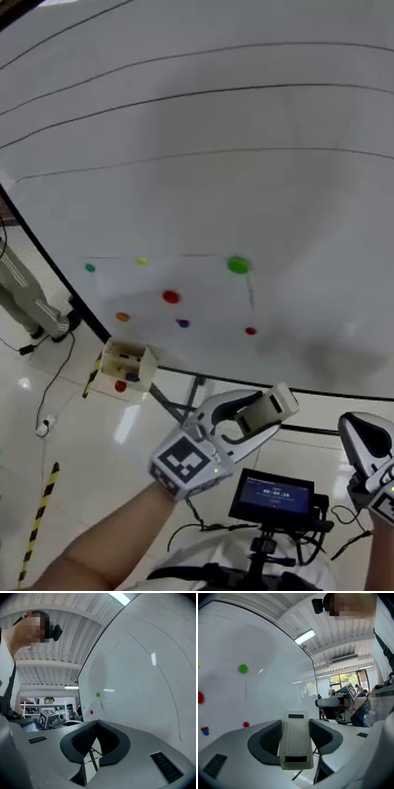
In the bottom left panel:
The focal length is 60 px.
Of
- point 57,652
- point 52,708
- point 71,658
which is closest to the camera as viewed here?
point 57,652

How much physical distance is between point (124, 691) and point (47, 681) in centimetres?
343.2

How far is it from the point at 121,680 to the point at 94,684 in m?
0.241

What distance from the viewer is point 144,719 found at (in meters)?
0.161

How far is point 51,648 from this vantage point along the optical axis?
116.6 centimetres

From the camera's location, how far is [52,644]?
1.074m

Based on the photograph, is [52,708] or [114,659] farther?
[52,708]

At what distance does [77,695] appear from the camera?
3.863 meters

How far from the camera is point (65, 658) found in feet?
5.509

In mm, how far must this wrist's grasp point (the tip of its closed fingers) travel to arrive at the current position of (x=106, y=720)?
259

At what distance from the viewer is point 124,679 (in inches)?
9.23

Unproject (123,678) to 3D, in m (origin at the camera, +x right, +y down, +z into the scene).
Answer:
(0.111, -0.055, 0.241)

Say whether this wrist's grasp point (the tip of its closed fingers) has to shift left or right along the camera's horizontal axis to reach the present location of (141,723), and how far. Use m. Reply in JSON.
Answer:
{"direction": "right", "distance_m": 0.166}

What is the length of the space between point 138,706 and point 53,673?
9.620ft

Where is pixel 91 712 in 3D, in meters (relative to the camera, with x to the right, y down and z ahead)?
(-0.061, 0.182, 0.477)

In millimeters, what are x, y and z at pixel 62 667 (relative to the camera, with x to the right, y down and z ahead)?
(-1299, -834, 1810)

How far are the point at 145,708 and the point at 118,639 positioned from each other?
36.1 cm

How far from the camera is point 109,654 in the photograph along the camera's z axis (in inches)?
12.17

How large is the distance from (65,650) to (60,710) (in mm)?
2743

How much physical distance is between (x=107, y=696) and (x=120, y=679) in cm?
12.1

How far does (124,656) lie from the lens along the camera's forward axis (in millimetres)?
228

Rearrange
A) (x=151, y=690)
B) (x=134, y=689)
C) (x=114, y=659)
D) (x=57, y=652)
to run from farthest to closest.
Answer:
(x=57, y=652)
(x=114, y=659)
(x=134, y=689)
(x=151, y=690)

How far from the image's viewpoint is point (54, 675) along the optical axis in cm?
221.3

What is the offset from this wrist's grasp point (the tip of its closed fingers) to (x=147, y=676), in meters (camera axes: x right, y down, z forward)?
(0.175, -0.098, 0.049)

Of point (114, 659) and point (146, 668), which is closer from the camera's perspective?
point (146, 668)

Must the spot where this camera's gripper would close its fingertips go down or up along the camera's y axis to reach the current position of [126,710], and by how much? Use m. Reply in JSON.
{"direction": "down", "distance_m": 0.032}

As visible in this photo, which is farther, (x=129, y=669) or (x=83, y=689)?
(x=83, y=689)
